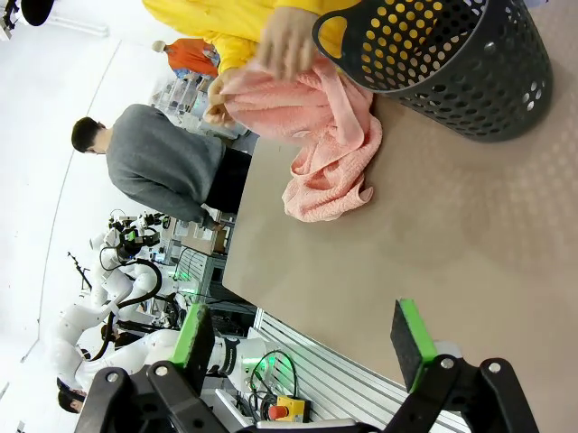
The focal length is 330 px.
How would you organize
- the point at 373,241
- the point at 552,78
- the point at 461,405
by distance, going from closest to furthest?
the point at 461,405 → the point at 552,78 → the point at 373,241

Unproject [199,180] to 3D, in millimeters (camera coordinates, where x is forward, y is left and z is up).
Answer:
(1480, 426, 191)

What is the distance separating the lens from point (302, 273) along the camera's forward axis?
2.413 ft

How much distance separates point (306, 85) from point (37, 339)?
463.2 centimetres

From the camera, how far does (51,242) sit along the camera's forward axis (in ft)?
10.914

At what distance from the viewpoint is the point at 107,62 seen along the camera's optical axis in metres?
3.506

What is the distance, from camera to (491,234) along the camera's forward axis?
367 millimetres

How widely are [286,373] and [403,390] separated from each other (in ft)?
1.480

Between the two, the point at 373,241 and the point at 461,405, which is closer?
the point at 461,405

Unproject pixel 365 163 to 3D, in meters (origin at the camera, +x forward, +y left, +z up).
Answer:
(0.609, -0.144, 0.111)

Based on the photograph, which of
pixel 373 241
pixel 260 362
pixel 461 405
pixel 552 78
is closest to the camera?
pixel 461 405

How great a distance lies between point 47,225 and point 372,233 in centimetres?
418.1

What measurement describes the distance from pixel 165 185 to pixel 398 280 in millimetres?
1214

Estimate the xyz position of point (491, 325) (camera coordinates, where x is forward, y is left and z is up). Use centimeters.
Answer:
(33.3, -24.6, -12.7)

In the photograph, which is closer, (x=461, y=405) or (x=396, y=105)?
(x=461, y=405)

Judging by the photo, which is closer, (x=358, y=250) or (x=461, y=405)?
(x=461, y=405)

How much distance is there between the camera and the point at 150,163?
1.351 m

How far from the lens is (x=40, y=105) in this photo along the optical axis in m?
3.124

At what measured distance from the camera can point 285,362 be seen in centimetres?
95.1

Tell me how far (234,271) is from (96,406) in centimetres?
105.2

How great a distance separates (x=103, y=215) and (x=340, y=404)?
3851 mm

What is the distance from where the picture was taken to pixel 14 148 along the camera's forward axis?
118.30 inches

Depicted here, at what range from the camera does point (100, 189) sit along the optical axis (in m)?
3.594
